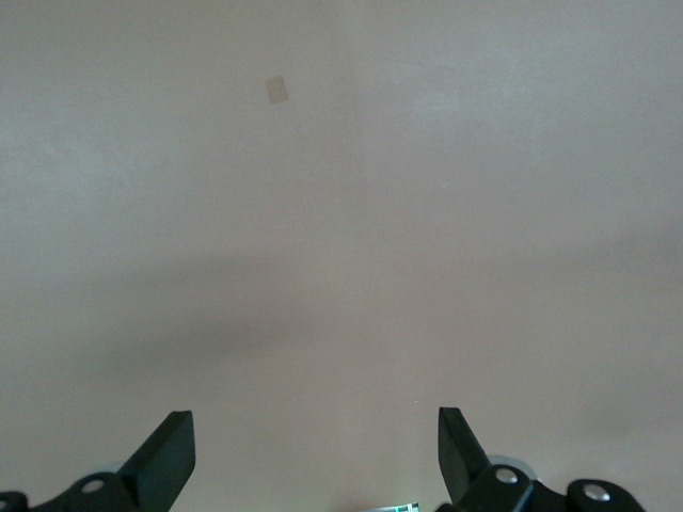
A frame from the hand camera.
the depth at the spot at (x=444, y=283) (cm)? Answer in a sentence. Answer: The camera is 57.1cm from the spot at (x=444, y=283).
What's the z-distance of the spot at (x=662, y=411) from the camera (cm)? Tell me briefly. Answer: Maybe 63.1cm.
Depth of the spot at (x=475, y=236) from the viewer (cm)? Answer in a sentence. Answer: It's about 55.7cm away.
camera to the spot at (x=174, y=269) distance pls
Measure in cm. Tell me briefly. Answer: Somewhere near 55.3cm.
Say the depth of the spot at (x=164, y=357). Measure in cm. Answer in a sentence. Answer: I'd estimate 58.2cm.
